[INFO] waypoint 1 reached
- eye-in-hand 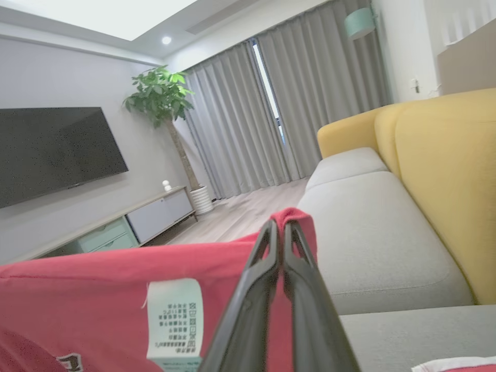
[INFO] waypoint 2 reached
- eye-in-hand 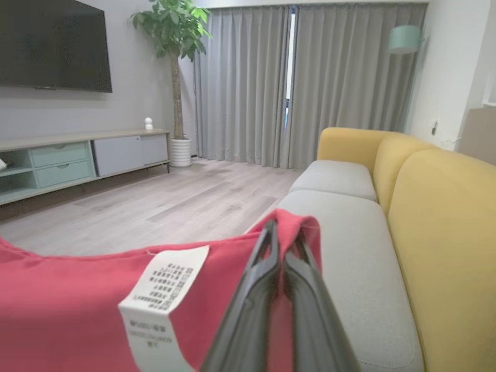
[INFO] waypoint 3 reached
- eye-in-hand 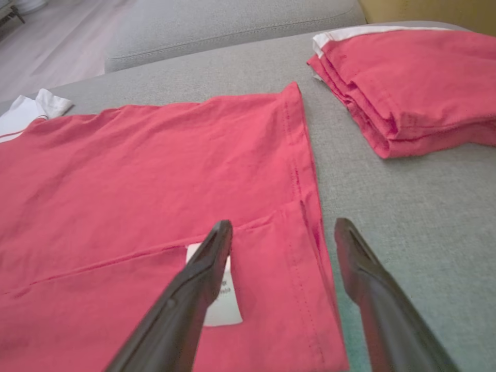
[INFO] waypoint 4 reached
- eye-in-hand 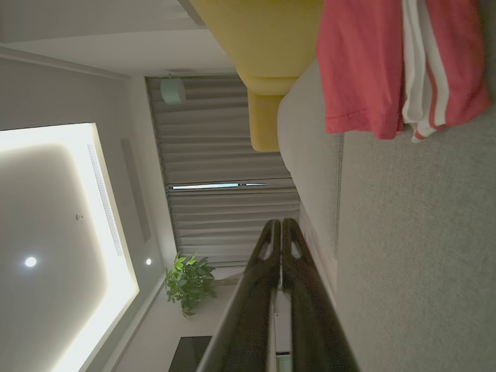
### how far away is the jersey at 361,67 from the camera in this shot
0.20 m

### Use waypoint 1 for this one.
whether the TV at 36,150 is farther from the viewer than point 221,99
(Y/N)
N

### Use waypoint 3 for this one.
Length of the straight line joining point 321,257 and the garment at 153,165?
0.16 m

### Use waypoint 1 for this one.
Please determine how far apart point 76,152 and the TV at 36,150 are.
0.31 m

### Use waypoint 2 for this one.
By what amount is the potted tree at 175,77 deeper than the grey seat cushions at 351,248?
2.46 m

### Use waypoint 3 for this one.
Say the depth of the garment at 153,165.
0.23 m

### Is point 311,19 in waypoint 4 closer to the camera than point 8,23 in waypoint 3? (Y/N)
Y

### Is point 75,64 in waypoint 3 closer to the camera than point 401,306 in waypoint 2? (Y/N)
N

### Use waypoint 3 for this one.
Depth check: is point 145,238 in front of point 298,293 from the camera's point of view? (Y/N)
N

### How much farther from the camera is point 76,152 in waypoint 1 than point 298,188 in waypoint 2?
0.92 m

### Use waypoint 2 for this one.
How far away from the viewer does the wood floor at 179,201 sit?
2.27 m

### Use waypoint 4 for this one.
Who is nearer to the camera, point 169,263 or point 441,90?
point 441,90

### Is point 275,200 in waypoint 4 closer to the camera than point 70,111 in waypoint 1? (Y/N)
N

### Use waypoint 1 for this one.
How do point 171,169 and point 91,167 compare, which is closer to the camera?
point 91,167

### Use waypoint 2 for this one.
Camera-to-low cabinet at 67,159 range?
2.11 m

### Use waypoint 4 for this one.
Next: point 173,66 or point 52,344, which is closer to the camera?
point 52,344

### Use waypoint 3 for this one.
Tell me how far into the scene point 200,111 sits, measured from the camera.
0.25 m

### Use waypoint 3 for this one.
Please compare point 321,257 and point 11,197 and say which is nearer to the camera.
point 321,257

